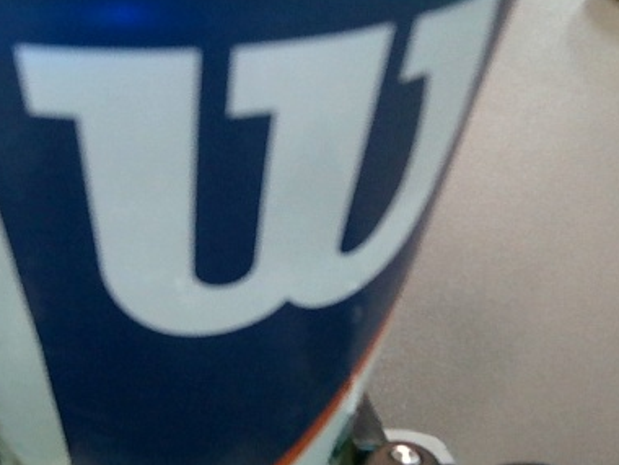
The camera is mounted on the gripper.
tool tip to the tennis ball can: 12.8cm
